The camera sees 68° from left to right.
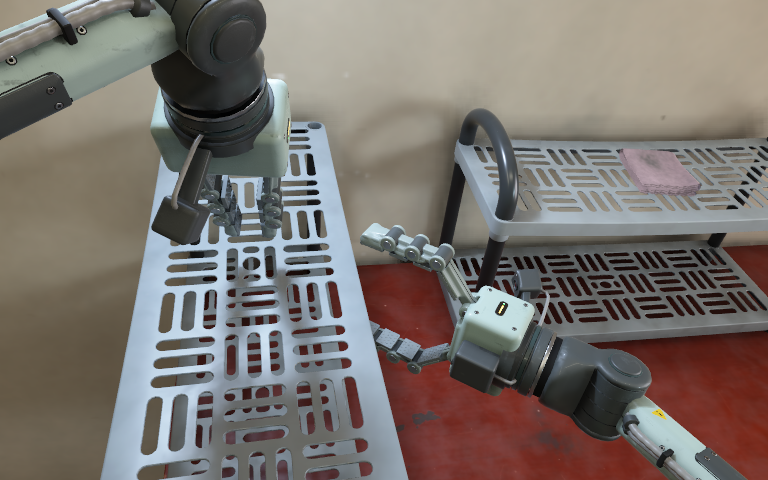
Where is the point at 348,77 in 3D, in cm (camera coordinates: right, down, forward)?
(-4.7, -21.7, 75.9)

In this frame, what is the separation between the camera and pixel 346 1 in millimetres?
696

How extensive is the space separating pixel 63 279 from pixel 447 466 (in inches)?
25.52

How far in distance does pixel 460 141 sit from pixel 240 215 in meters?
0.403

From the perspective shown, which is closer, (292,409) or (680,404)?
(292,409)

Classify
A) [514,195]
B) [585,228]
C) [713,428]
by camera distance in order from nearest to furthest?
[514,195] < [585,228] < [713,428]

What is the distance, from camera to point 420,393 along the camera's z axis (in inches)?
30.93

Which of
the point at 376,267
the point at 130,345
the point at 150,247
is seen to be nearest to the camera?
the point at 130,345

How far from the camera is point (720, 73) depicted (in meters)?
0.856

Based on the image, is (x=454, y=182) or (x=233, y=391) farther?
(x=454, y=182)

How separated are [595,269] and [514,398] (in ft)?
1.139

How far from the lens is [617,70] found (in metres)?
0.823

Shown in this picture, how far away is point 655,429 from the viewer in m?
0.442

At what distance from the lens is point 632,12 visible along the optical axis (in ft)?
2.524

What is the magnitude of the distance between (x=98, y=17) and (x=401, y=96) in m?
0.569

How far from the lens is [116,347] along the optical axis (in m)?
1.009

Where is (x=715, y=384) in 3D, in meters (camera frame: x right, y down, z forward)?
(0.491, 0.214, 0.844)

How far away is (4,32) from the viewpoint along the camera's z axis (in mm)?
242

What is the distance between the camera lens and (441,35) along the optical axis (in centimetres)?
74.4

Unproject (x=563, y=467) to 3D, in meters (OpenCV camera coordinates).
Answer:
(0.226, 0.287, 0.719)

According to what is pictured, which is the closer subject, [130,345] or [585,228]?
[130,345]

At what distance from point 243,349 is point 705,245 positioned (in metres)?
0.921

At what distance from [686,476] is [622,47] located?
600 millimetres
